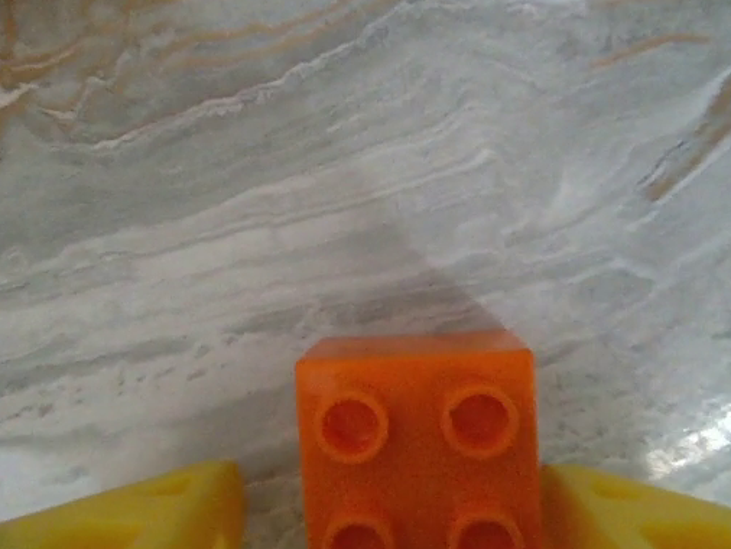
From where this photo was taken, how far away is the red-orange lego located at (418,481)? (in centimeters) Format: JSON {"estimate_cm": 7.4}
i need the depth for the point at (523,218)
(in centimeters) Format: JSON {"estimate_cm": 9.0}
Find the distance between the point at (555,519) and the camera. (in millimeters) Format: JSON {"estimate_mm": 81}
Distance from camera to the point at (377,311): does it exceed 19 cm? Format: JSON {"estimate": false}
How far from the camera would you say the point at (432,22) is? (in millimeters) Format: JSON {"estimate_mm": 90}
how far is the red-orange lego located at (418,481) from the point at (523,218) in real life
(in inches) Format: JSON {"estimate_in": 1.7}
